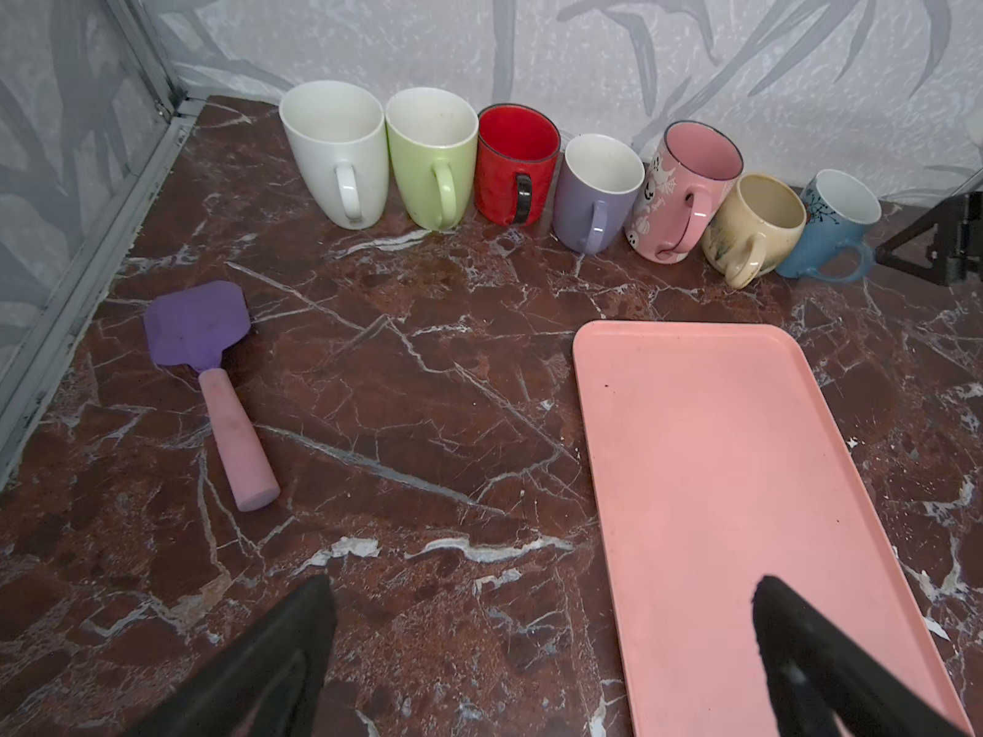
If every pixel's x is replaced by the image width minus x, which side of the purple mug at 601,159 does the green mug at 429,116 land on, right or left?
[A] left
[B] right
B
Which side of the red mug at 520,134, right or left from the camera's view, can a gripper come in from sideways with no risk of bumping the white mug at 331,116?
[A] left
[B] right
B
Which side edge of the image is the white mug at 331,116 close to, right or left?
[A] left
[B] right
A
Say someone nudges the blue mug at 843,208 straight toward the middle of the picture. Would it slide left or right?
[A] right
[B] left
B
